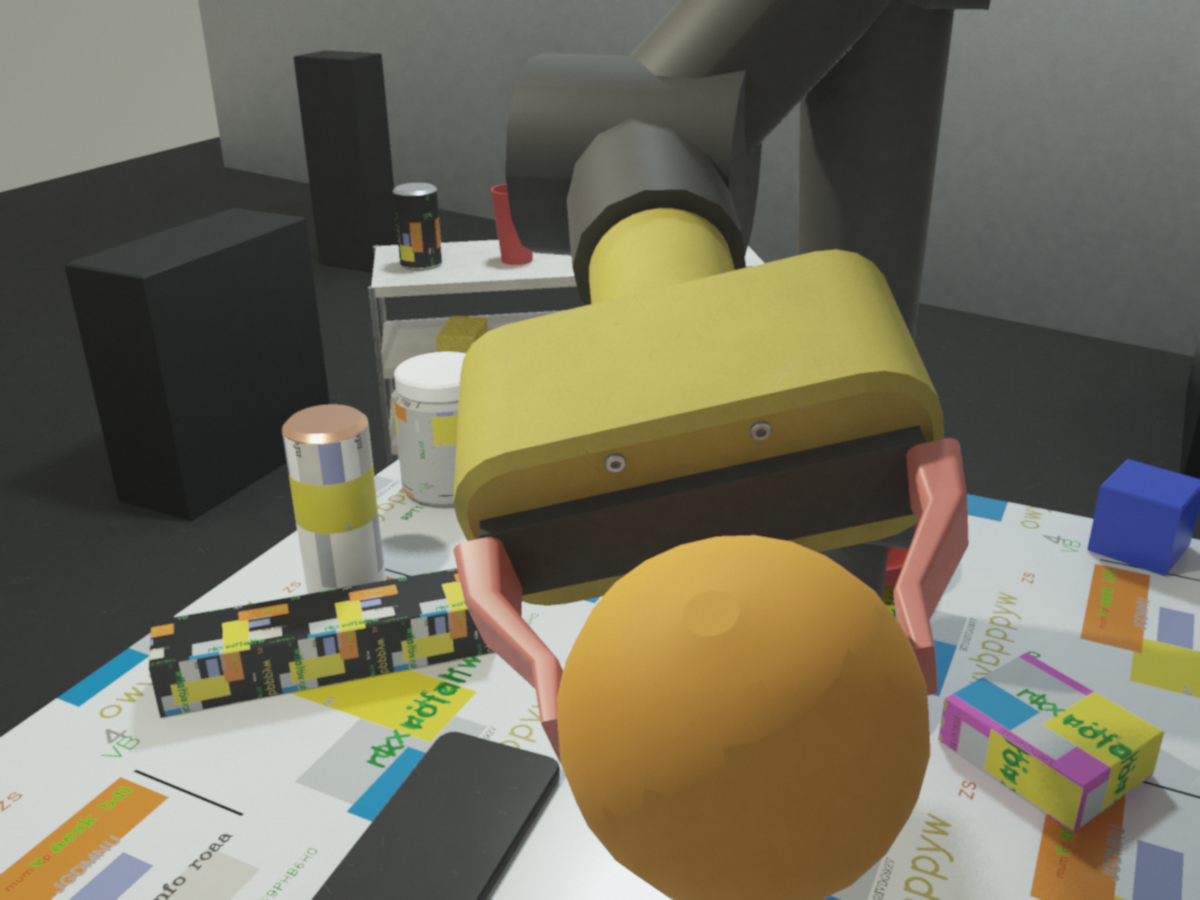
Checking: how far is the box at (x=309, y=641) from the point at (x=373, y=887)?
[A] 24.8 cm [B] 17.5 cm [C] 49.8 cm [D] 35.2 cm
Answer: B
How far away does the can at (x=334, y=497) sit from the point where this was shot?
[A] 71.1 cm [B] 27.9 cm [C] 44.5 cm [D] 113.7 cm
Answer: A
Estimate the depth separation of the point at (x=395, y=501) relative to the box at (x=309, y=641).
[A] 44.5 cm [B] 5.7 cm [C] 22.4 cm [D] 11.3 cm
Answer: C
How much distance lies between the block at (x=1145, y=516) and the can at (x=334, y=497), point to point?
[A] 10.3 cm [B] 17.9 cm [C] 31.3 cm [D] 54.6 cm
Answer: D
